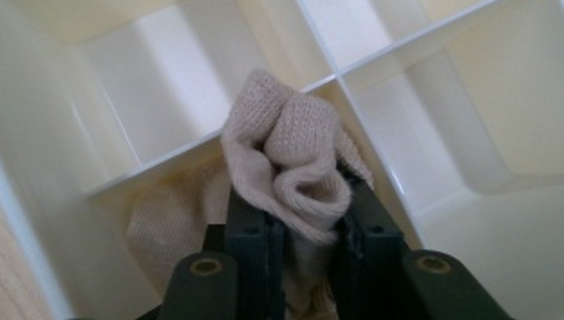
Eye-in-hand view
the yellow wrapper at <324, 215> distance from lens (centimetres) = not found
the surface at <71, 20> or the surface at <26, 40> farther away = surface at <71, 20>
the bunched beige knit cloth at <286, 156> distance from viewpoint (centimetres) = 8.9
